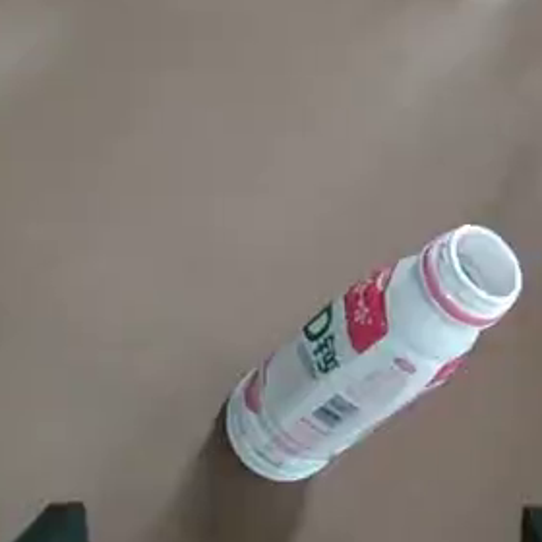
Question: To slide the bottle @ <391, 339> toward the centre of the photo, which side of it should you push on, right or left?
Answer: right

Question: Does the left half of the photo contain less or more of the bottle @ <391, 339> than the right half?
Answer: less

